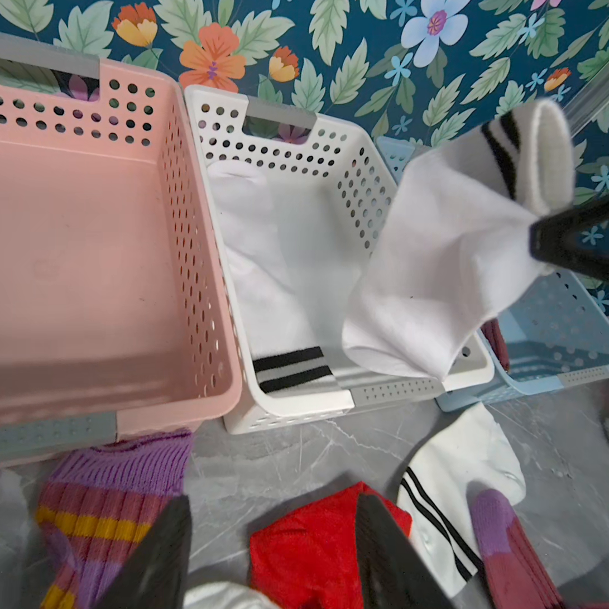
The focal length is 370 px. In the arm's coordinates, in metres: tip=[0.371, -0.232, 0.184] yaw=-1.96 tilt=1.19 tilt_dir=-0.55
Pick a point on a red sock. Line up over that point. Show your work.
Red sock: pixel (313, 549)
Going straight down, the gripper lands at: (171, 581)
Gap right in the picture ≈ 0.084 m
Gap up in the picture ≈ 0.017 m
Picture right, in the arm's axes = (cos(yaw), sin(yaw)) = (cos(-1.96), sin(-1.96)) = (-0.379, -0.925)
Picture up, in the arm's axes = (-sin(yaw), cos(yaw)) = (0.925, -0.379)
Move = gap right · picture right + gap up · picture up = 0.084 · (-0.379, -0.925) + 0.017 · (0.925, -0.379) = (-0.016, -0.084) m
Goal = tip + move = (0.371, -0.232) + (-0.016, -0.084) = (0.355, -0.316) m
Distance to move = √((-0.016)² + (-0.084)²) = 0.086 m
Lined up before the move (within 0.02 m)? 0.086 ≥ 0.02, so no
